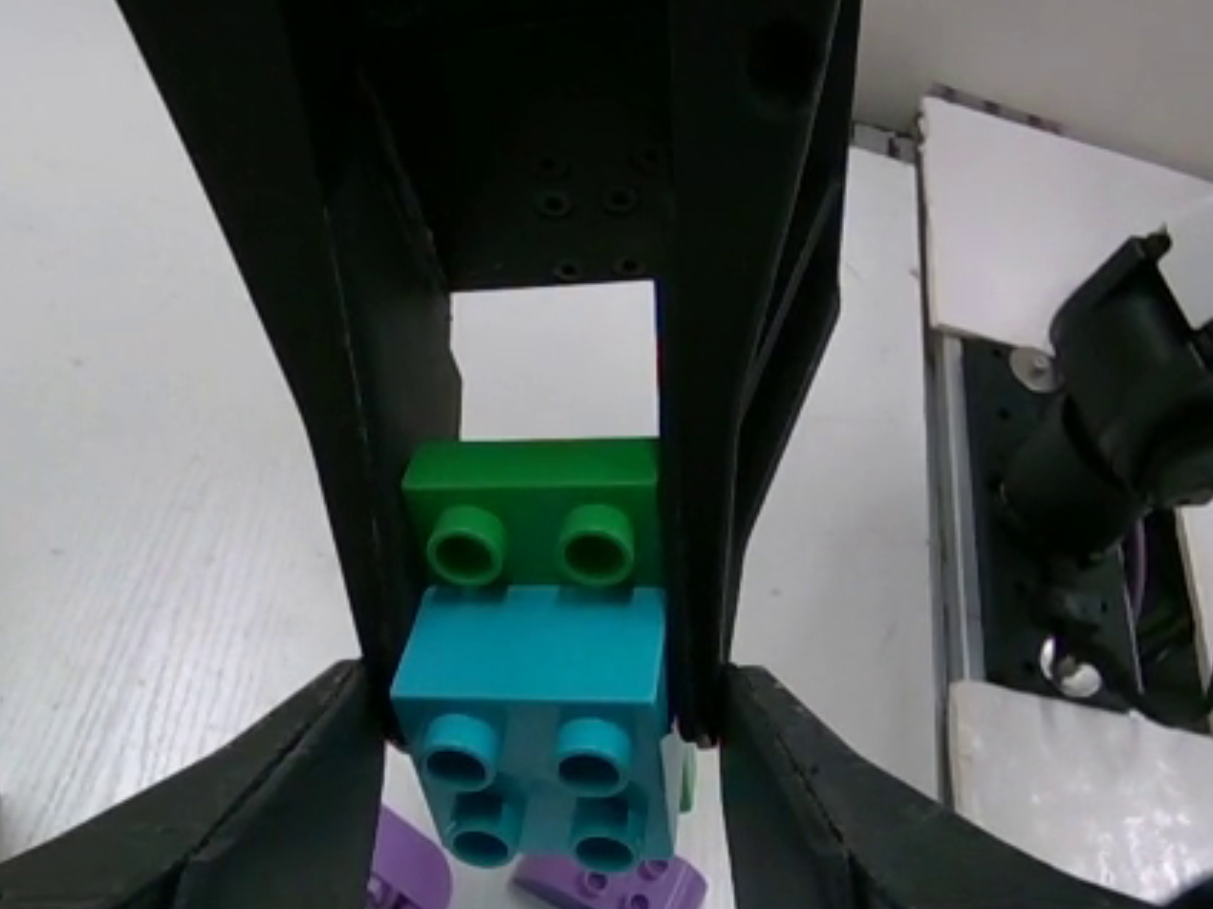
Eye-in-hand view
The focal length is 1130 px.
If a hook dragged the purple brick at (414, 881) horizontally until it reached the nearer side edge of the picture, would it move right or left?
Left.

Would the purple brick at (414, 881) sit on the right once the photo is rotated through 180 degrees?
Yes.

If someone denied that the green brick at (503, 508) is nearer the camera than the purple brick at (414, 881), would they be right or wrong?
Wrong.

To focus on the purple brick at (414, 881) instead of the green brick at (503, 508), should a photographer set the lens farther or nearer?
Farther.

